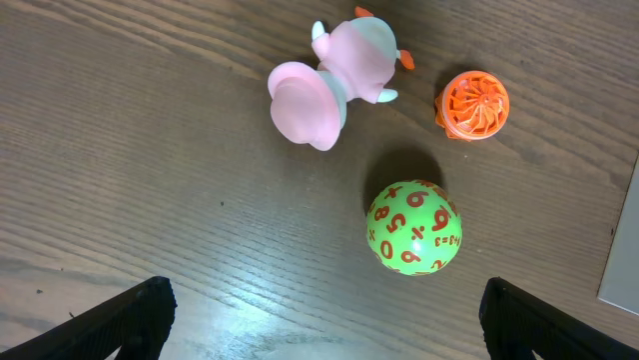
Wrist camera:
Is the green ball at [413, 219] on the gripper's right or left side?
(1) right
(2) left
Answer:
1
Determine if the end effector, advanced 0.06m along its pointing direction, would still be short of the green ball at [413, 219].
(1) Yes
(2) No
Answer:
1
